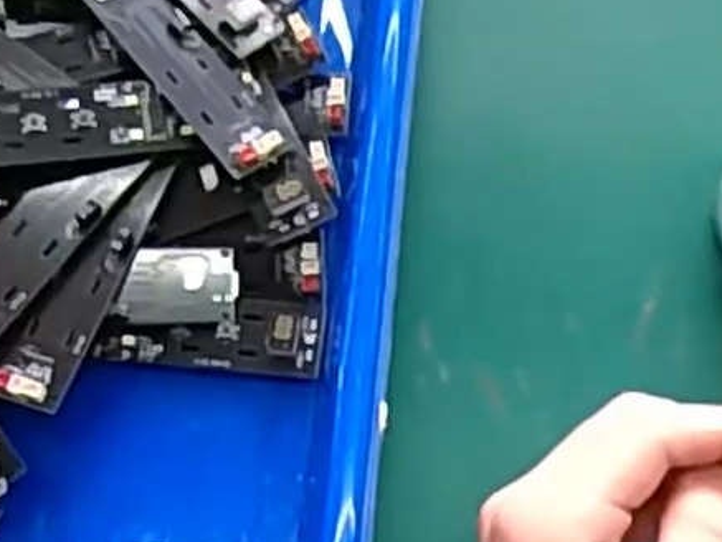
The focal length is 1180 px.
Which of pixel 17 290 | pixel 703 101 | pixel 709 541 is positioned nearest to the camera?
pixel 709 541

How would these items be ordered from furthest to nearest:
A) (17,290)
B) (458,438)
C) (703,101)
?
(703,101) → (458,438) → (17,290)

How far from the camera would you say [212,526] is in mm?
350

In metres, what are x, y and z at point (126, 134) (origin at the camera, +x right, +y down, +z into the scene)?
(-0.073, -0.043, 0.368)

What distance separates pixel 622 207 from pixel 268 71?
0.135m

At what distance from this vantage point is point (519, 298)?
0.406m

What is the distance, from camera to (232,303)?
36.8cm

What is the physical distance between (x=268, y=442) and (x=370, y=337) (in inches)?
1.88

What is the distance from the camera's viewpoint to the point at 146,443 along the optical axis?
35.5 centimetres

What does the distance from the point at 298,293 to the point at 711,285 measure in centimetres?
14.3

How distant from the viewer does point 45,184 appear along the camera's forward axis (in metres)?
0.362

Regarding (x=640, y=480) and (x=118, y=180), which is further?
(x=118, y=180)

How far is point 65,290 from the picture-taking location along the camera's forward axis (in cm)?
35.2

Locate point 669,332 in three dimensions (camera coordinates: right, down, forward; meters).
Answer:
(0.104, 0.021, 0.399)

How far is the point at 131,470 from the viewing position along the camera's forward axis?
352 mm

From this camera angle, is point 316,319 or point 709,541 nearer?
point 709,541

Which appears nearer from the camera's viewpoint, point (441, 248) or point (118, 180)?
point (118, 180)

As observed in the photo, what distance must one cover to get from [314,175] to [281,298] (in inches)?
1.56

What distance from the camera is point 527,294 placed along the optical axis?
1.334 ft

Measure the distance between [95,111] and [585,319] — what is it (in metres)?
0.176

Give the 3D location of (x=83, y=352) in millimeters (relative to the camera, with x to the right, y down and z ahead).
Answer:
(-81, 24, 346)

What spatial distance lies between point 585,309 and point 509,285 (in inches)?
1.06

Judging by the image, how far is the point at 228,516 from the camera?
352 millimetres
